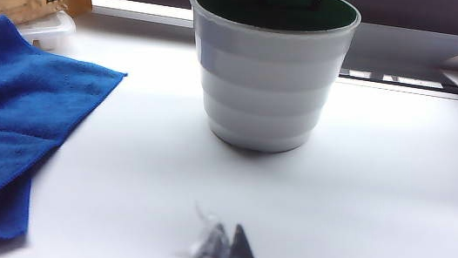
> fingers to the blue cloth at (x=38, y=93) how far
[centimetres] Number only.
41
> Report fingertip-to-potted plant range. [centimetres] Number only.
23
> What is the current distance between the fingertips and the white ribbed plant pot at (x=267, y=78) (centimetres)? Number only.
24
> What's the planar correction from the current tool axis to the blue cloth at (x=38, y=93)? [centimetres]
24 to the left, then 14 down
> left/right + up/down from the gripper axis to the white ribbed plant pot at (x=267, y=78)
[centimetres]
1 to the right, then 8 down
